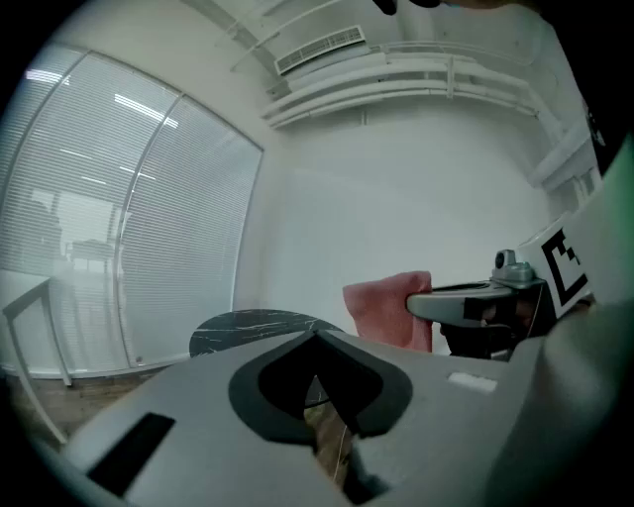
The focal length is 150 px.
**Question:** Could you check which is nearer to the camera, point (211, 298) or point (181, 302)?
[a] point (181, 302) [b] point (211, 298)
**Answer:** a

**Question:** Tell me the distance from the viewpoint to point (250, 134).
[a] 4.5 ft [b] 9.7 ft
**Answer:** a

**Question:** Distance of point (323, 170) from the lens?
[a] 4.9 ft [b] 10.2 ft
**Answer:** a

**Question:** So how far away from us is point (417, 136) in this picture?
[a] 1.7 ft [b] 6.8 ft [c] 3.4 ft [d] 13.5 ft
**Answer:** c

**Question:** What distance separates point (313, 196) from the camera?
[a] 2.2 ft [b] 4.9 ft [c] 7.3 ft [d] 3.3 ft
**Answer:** b

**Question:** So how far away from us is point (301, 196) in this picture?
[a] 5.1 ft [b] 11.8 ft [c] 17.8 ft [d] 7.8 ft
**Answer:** a

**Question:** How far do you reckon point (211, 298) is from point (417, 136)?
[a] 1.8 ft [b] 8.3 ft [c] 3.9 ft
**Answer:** b

